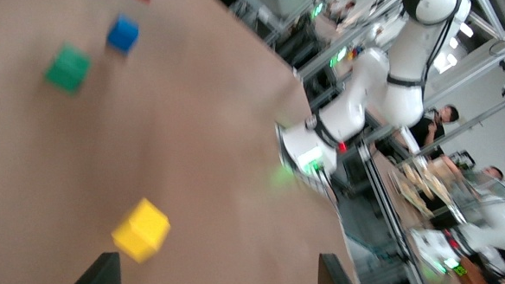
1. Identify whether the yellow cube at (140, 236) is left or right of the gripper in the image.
Left
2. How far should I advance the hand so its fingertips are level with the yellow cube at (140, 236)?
0.288 m
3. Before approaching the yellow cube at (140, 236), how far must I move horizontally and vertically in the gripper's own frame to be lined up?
0.131 m to the left, 0.107 m down
